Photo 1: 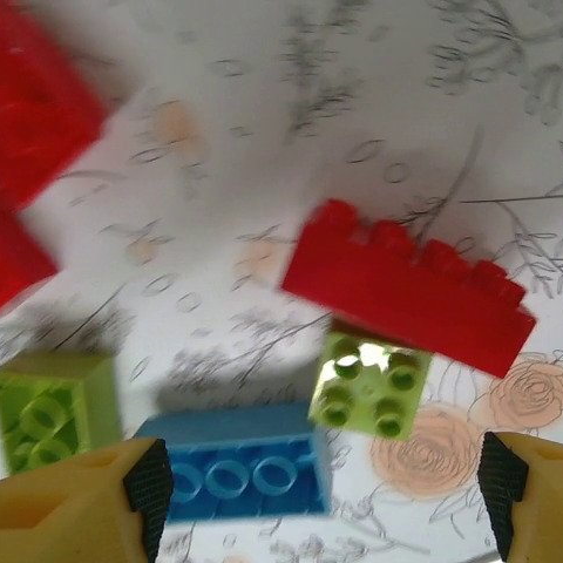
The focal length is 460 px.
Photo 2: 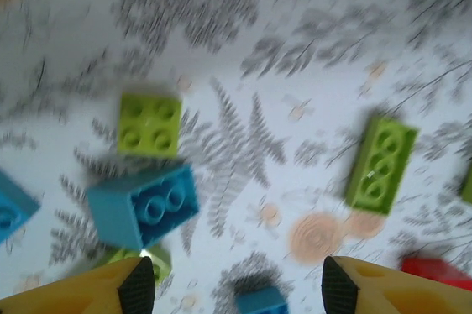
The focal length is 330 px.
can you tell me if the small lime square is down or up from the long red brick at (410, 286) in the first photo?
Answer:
Down.
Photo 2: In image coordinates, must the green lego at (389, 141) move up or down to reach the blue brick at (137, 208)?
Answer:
Down.
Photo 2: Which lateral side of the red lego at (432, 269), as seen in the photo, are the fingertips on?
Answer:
Left.
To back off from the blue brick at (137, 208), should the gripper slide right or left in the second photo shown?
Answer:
Right.
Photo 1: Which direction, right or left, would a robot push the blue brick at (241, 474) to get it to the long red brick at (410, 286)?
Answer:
Right.
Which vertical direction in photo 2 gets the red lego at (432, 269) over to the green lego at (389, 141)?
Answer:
Up.
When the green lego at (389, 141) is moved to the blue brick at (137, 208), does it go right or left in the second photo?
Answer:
Left.
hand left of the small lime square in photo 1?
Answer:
Yes.
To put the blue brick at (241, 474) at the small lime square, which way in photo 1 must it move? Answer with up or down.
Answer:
Up.
